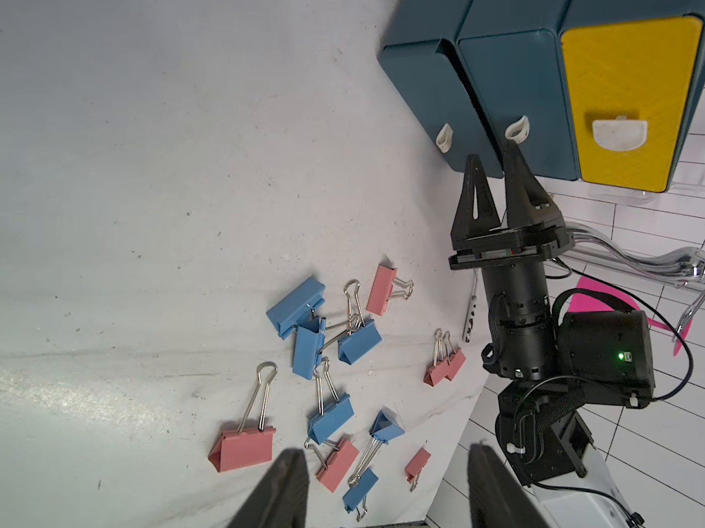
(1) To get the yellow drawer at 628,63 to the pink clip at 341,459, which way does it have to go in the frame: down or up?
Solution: Down
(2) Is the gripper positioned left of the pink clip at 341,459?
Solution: No
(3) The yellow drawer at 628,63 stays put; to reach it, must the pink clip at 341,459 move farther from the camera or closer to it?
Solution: Closer
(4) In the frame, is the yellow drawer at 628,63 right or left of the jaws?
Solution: Right
